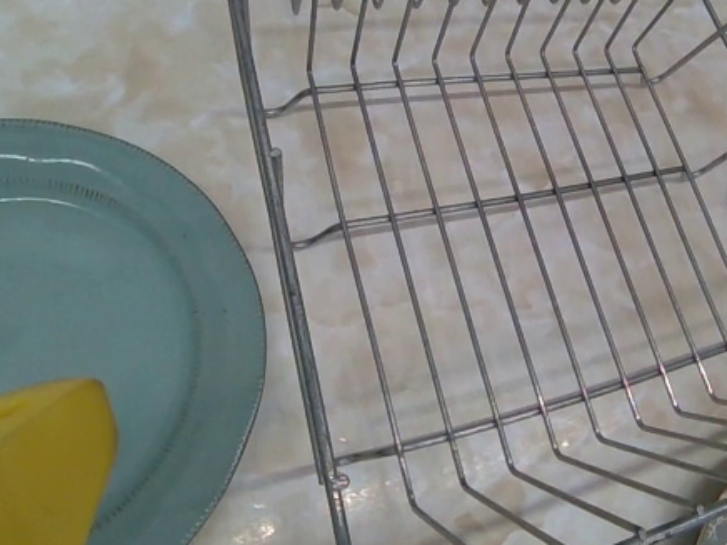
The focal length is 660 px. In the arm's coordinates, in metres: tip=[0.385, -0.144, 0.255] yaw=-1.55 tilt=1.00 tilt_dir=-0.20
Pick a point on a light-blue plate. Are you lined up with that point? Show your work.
Light-blue plate: pixel (72, 259)
Spot straight below the gripper: (264, 499)
Offset right in the image ≈ -0.101 m
Offset up in the image ≈ 0.097 m
Image right, in the arm's axes = (cos(yaw), sin(yaw)) = (cos(-1.55), sin(-1.55)) = (0.021, -1.000)
Image up, in the arm's axes = (-sin(yaw), cos(yaw)) = (1.000, 0.021)
Move = offset right × image right + offset up × image up = -0.101 × (0.021, -1.000) + 0.097 × (1.000, 0.021) = (0.095, 0.103) m
Target = tip + move = (0.385, -0.144) + (0.095, 0.103) = (0.480, -0.041) m
Length of the move = √(0.095² + 0.103²) = 0.140 m
Lined up (within 0.02 m)? 0.140 ≥ 0.02, so no
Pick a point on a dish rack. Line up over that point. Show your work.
Dish rack: pixel (572, 345)
Spot straight below the gripper: (264, 499)
Offset right in the image ≈ 0.161 m
Offset up in the image ≈ 0.083 m
Image right, in the arm's axes = (cos(yaw), sin(yaw)) = (cos(-1.55), sin(-1.55)) = (0.021, -1.000)
Image up, in the arm's axes = (-sin(yaw), cos(yaw)) = (1.000, 0.021)
Move = offset right × image right + offset up × image up = 0.161 × (0.021, -1.000) + 0.083 × (1.000, 0.021) = (0.086, -0.159) m
Target = tip + move = (0.385, -0.144) + (0.086, -0.159) = (0.471, -0.303) m
Length of the move = √(0.086² + (-0.159)²) = 0.181 m
Already lined up (within 0.02 m)? 0.181 ≥ 0.02, so no
